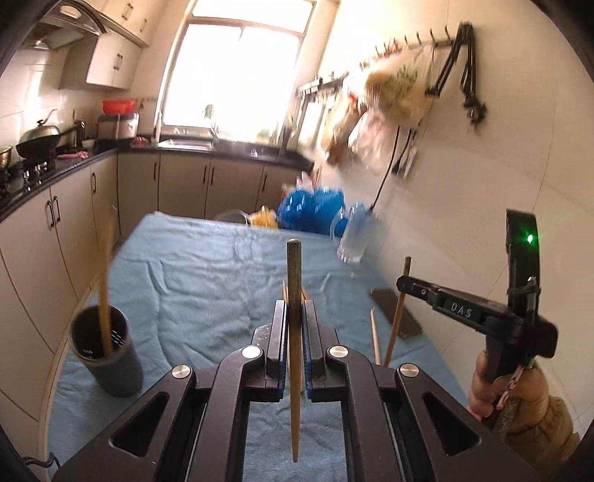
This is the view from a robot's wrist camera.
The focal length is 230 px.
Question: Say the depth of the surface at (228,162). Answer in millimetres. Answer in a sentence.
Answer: Looking through the camera, the surface at (228,162) is about 1413 millimetres away.

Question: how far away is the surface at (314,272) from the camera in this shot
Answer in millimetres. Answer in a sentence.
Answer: The camera is separated from the surface at (314,272) by 571 millimetres.

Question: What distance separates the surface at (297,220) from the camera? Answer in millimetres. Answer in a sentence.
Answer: The surface at (297,220) has a depth from the camera of 951 millimetres.

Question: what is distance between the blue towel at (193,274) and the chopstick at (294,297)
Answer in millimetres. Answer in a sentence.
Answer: Between the blue towel at (193,274) and the chopstick at (294,297), the distance is 390 millimetres.

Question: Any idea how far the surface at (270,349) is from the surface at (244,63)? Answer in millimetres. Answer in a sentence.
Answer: The actual distance between the surface at (270,349) and the surface at (244,63) is close to 2274 millimetres.

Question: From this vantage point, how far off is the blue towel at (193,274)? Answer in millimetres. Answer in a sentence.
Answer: Seen from the camera, the blue towel at (193,274) lies at a depth of 439 millimetres.

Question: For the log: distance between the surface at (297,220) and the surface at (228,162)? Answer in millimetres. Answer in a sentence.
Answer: The direct distance between the surface at (297,220) and the surface at (228,162) works out to 797 millimetres.

